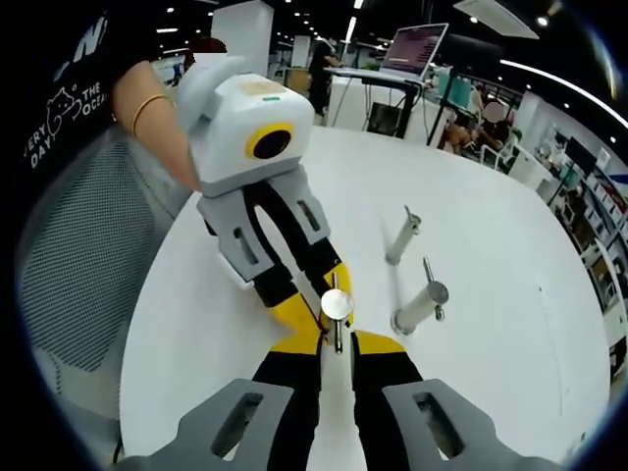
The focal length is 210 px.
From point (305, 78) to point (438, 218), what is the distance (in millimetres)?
4588

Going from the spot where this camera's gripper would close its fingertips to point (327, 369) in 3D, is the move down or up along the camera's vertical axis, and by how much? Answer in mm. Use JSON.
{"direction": "down", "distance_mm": 42}

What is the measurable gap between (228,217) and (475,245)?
1.057 ft

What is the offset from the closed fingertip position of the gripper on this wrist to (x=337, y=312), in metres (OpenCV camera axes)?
(0.001, -0.020, -0.012)

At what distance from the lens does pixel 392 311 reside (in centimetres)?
18.4

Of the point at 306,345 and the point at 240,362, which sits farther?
the point at 240,362

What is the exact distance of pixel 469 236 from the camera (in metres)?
0.272

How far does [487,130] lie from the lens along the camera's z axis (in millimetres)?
1552

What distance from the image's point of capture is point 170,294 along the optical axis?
161mm

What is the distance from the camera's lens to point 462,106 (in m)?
1.145

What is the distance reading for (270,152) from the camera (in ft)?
0.348

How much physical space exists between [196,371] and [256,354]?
0.058m

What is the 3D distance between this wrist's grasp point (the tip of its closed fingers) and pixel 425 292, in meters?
0.069

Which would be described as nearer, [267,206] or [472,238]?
[267,206]

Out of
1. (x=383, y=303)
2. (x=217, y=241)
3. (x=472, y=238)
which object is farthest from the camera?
(x=472, y=238)

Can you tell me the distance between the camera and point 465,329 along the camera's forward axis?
173 mm

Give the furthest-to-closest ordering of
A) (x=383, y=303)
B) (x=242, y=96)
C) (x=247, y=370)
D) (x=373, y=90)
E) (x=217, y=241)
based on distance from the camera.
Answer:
(x=373, y=90) → (x=217, y=241) → (x=383, y=303) → (x=247, y=370) → (x=242, y=96)

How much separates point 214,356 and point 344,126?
210.0 centimetres

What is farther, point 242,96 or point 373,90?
point 373,90

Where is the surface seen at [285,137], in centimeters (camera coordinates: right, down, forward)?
(-2.3, -5.4, 10.0)

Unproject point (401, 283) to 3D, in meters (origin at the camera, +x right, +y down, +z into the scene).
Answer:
(0.078, 0.046, 0.207)

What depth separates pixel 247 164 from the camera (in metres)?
0.105

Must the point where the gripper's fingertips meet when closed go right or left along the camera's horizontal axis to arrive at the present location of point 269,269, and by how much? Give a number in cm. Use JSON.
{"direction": "left", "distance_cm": 4.0}

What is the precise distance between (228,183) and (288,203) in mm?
48

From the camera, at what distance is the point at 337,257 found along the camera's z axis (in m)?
0.152

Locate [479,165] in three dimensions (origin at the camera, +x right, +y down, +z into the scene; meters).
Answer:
(0.511, -0.251, 0.533)

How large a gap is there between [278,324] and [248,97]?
0.540ft
